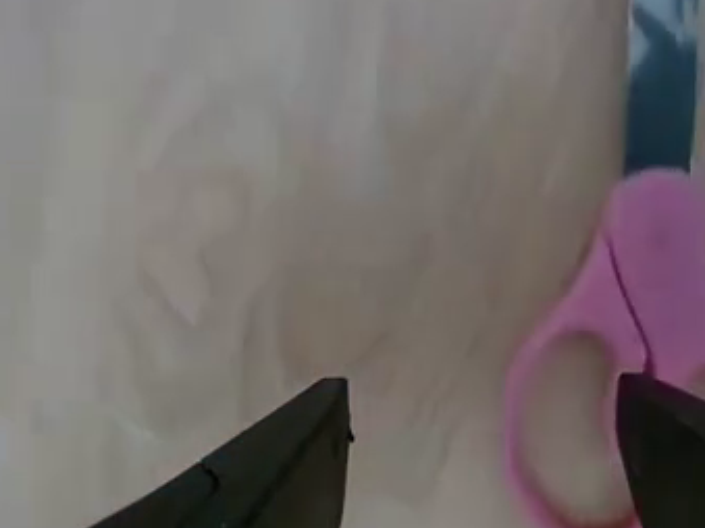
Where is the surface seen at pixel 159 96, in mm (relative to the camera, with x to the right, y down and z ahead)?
(-37, -32, 134)

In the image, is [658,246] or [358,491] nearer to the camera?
[658,246]

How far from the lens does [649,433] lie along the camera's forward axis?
0.291ft

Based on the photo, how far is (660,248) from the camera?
0.120m

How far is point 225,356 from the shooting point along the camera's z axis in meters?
0.144

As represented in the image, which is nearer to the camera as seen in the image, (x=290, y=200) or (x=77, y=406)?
(x=290, y=200)

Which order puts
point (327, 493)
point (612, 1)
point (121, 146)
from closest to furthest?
point (327, 493) < point (612, 1) < point (121, 146)

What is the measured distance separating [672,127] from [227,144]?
0.083 m

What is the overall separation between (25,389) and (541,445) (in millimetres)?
113

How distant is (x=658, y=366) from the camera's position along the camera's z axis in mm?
125

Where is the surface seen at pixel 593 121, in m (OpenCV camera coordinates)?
(0.044, -0.026, 0.119)

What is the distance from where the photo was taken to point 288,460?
2.98 inches

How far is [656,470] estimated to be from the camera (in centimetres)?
8.7

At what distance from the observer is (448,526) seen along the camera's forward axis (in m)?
0.143

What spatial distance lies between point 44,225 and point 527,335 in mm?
101

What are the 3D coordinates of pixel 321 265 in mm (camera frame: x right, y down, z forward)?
(-6, 0, 135)

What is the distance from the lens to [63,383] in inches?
6.02

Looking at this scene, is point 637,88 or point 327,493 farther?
point 637,88

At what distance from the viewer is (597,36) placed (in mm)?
115

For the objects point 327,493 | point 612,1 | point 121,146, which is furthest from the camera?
point 121,146

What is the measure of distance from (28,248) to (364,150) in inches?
2.94

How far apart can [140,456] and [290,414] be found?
0.078 metres
